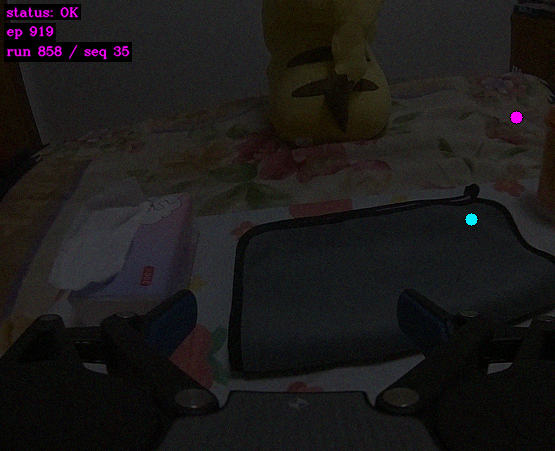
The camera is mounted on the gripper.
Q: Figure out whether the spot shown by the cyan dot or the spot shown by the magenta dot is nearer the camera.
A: The spot shown by the cyan dot
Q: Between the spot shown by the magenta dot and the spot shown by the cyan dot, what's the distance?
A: Approximately 54.6 centimeters
